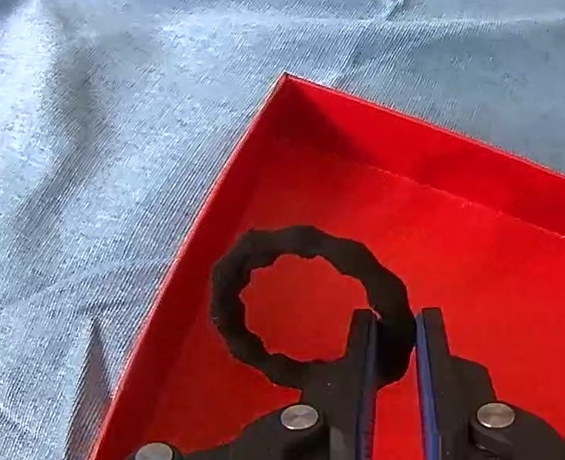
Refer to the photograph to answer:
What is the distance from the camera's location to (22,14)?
220 millimetres

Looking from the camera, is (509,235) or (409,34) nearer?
(509,235)

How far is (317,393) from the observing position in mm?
93

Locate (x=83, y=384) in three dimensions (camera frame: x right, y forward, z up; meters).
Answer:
(-0.073, 0.152, -0.054)

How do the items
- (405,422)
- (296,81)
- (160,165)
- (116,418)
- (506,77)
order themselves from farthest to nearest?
1. (506,77)
2. (160,165)
3. (296,81)
4. (405,422)
5. (116,418)

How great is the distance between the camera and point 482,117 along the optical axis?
206mm

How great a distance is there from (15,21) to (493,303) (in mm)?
280

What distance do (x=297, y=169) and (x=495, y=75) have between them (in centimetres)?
12.2

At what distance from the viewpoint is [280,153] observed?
7.21 inches

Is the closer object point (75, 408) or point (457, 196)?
point (75, 408)

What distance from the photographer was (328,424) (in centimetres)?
8.3

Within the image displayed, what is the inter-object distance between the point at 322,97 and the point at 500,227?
3.47 inches

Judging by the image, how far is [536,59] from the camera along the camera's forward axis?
8.80 inches

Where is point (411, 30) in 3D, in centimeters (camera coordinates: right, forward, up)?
(6.4, 22.5, 10.4)

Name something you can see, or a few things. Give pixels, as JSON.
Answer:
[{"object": "black fabric hair tie", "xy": [310, 301]}]

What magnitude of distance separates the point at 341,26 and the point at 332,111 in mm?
79

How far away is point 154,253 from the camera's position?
175 mm

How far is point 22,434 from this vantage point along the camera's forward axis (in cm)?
14.3
